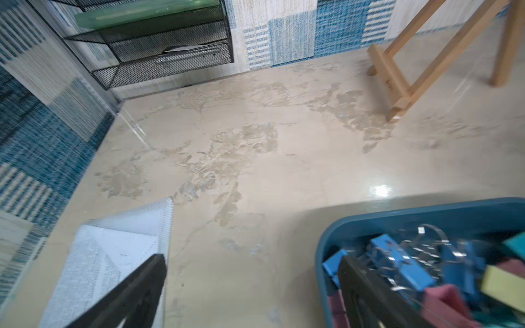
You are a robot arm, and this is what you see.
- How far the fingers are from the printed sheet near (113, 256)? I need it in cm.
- ~27.7 cm.
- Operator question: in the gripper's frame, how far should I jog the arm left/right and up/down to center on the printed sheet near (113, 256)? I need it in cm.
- Left by 20.3 cm and down by 15.0 cm.
